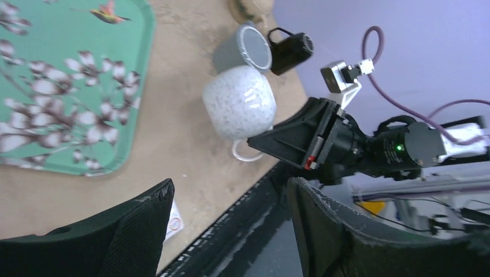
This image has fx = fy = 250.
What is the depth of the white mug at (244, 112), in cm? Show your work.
Actual size ≈ 8.7 cm
Opposite edges: (213, 126), (274, 101)
Apparent size = sqrt((274 - 213)^2 + (126 - 101)^2) = 66 px
Depth = focal length * actual size / apparent size = 250 * 8.7 / 66 = 33.0 cm
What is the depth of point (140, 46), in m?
0.398
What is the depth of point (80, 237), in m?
0.068
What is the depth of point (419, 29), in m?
0.607
